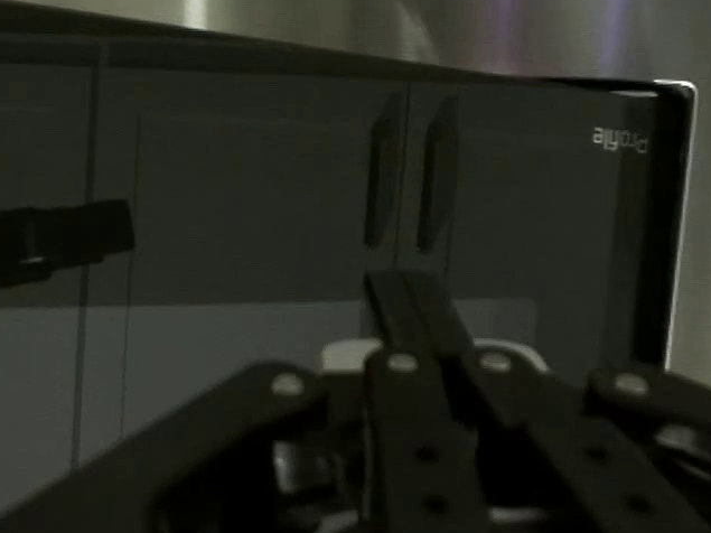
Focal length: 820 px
(1) how far the point at [680, 206] from the point at [683, 174]
Measure in mm. Leave out the unit.
Solution: 14
(2) how far the point at [343, 399] from the point at [327, 506]
Measure in mm. Leave out the unit.
Solution: 16
(3) how far the point at [438, 314] from the point at [373, 301]
Measure in mm. Leave out the unit.
Solution: 13
(4) depth check: the point at [438, 314] vs the point at [680, 206], which is farther
Solution: point at [680, 206]
(5) Find out if the point at [535, 428] is farther than 64 mm from the camera
Solution: Yep
(6) Please report the distance between the lens and the point at [327, 506]. Measure in mm. Leave out the unit.
Solution: 127
